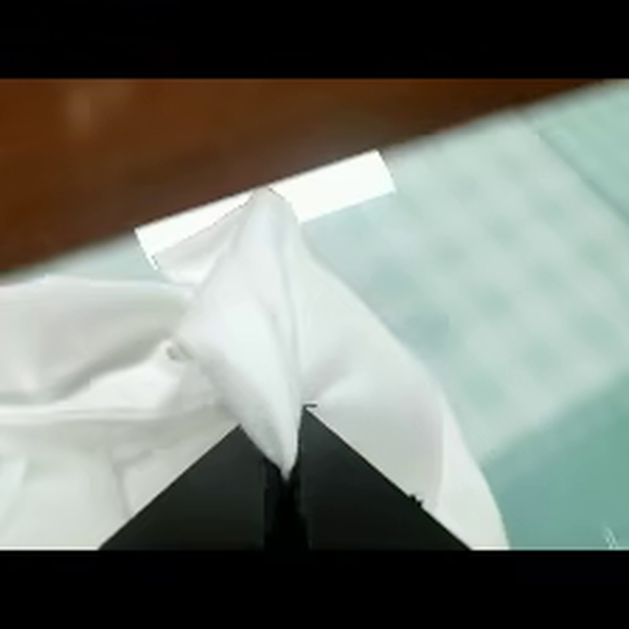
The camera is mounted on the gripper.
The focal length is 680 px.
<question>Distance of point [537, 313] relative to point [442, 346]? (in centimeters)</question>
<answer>12.4 cm</answer>
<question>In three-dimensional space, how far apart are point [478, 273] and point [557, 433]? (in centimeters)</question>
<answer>18.5 cm</answer>
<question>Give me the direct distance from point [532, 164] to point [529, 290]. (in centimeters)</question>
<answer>19.5 cm</answer>
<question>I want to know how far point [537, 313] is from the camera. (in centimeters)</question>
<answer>70.5 cm</answer>
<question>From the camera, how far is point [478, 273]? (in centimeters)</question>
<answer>71.8 cm</answer>
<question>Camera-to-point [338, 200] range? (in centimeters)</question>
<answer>73.3 cm</answer>
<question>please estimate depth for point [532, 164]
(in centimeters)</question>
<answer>82.3 cm</answer>
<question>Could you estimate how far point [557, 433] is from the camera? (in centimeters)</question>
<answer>63.3 cm</answer>
